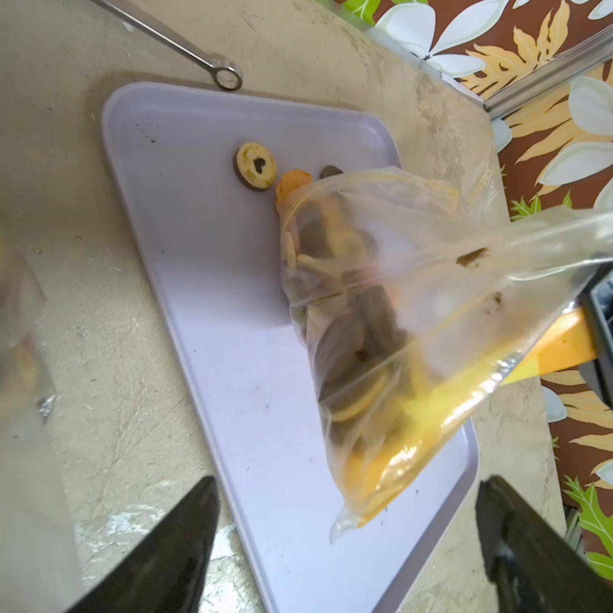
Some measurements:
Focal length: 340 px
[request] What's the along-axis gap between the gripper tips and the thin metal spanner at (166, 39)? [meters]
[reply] Roughly 0.200 metres.
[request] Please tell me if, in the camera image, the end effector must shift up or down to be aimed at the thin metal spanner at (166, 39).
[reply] Up.
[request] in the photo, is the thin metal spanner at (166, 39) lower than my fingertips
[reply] No.
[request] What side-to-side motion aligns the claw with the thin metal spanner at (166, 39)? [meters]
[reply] Left by 0.116 metres.
